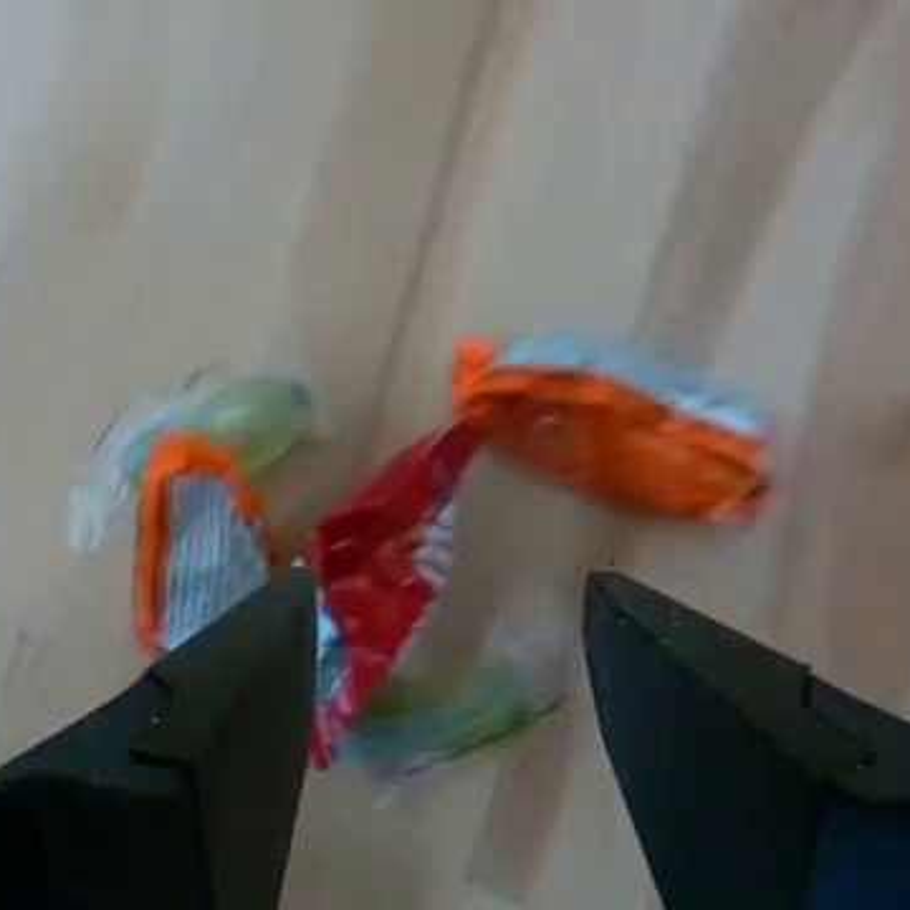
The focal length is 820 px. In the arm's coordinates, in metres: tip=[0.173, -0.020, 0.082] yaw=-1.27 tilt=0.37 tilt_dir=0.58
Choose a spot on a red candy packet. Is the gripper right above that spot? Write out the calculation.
Red candy packet: pixel (380, 544)
Spot straight below the gripper: (462, 543)
Gap right in the image: about -0.016 m
Gap up in the image: about 0.003 m
Image right, in the arm's axes = (cos(yaw), sin(yaw)) = (cos(-1.27), sin(-1.27)) = (0.296, -0.955)
Image up, in the arm's axes = (-sin(yaw), cos(yaw)) = (0.955, 0.296)
Move = gap right * image right + gap up * image up = -0.016 * (0.296, -0.955) + 0.003 * (0.955, 0.296) = (-0.002, 0.016) m
New position = tip + move = (0.173, -0.020) + (-0.002, 0.016) = (0.171, -0.004) m
Distance to move = sqrt((-0.002)^2 + 0.016^2) = 0.016 m
Lined up (within 0.02 m)? 0.016 < 0.02, so yes
